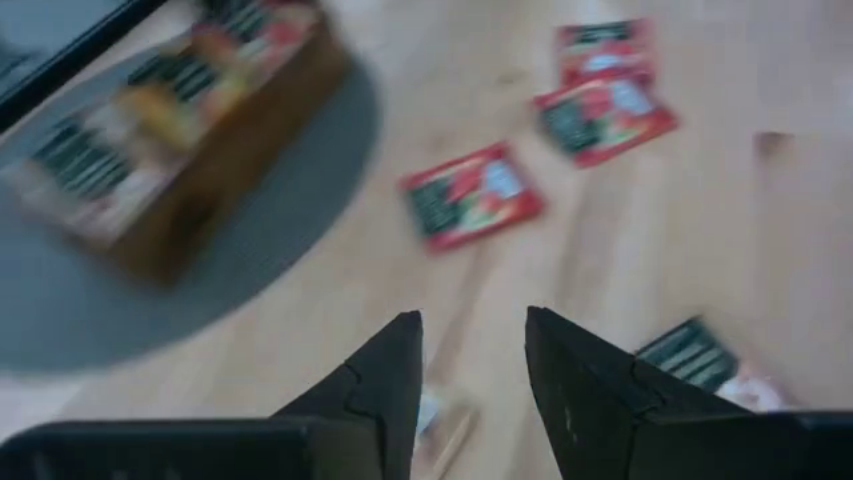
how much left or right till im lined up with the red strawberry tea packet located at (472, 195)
Right: 1.5 cm
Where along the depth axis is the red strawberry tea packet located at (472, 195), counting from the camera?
26.8 cm
